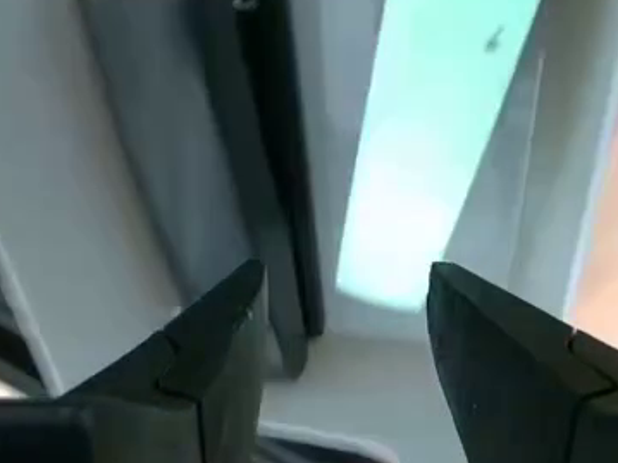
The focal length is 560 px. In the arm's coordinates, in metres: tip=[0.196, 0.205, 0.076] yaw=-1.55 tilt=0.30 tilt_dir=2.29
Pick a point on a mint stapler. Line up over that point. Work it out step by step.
Mint stapler: pixel (443, 124)
Where the gripper would land: (366, 184)
Offset right in the image ≈ 0.016 m
Offset up in the image ≈ 0.020 m
Image right, in the arm's axes = (cos(yaw), sin(yaw)) = (cos(-1.55), sin(-1.55)) = (0.021, -1.000)
Image up, in the arm's axes = (-sin(yaw), cos(yaw)) = (1.000, 0.021)
Move = offset right × image right + offset up × image up = 0.016 × (0.021, -1.000) + 0.020 × (1.000, 0.021) = (0.020, -0.016) m
Target = tip + move = (0.196, 0.205) + (0.020, -0.016) = (0.216, 0.189) m
Distance to move = √(0.020² + (-0.016)²) = 0.026 m
Lined up already (within 0.02 m)? 0.026 ≥ 0.02, so no
